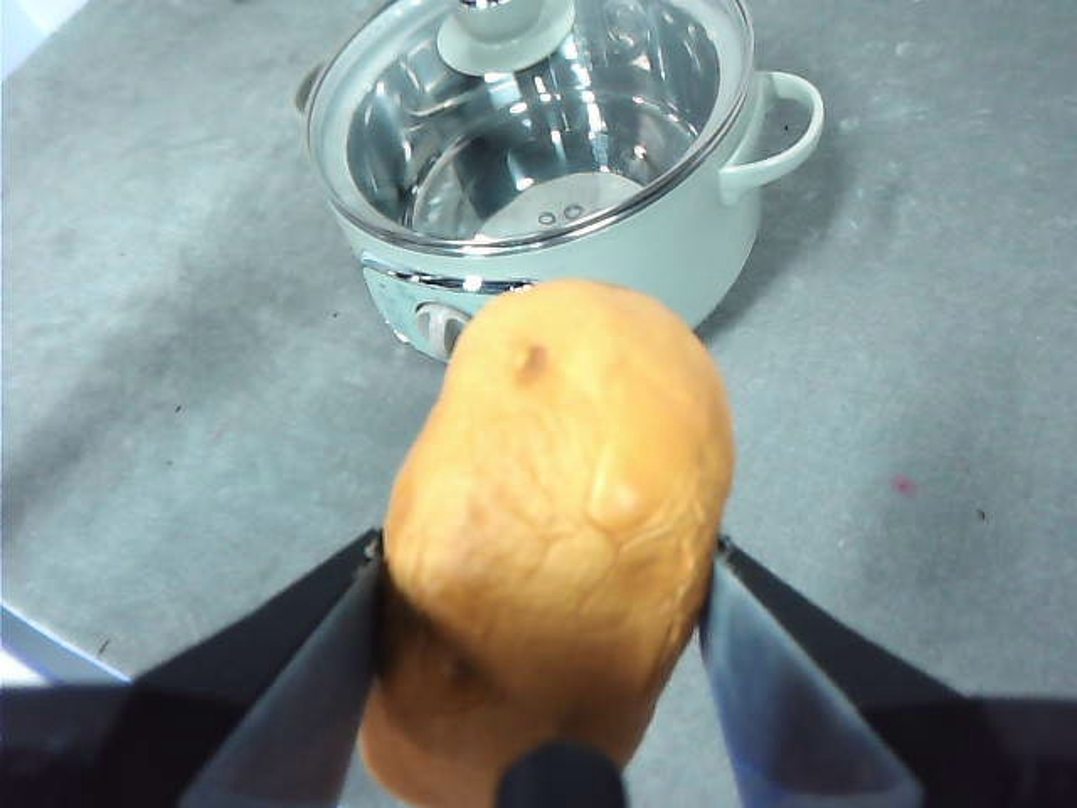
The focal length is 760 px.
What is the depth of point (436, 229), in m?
0.481
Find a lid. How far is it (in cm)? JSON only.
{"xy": [477, 125], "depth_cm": 47.9}
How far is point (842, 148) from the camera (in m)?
0.511
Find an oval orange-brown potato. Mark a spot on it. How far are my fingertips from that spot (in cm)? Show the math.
Where the fingertips would meet: pixel (558, 583), depth ≈ 12.3 cm
Oval orange-brown potato: pixel (562, 487), depth ≈ 10.2 cm
Forward = object depth - fingertip depth = 10.2 - 12.3 = -2.1 cm
Right of the fingertips ≈ 0.0 cm
Down from the fingertips ≈ -1.8 cm
Distance = sqrt(forward^2 + right^2 + down^2) = sqrt((-2.1)^2 + 0.0^2 + (-1.8)^2) = 2.8 cm
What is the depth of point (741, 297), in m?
0.468
